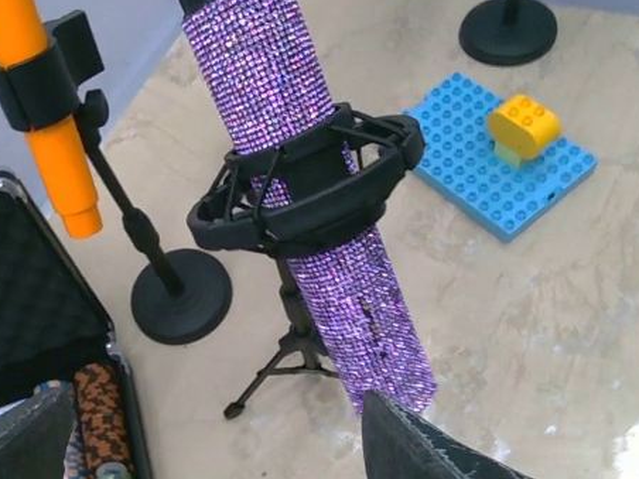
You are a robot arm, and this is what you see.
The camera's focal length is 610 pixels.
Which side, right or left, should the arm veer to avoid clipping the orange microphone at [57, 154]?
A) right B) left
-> A
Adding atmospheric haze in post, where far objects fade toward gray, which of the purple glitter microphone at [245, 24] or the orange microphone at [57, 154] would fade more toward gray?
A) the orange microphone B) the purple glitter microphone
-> A
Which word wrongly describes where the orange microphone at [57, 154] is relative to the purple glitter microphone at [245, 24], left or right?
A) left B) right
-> B
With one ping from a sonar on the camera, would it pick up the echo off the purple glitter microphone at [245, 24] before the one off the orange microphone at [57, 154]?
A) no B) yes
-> B
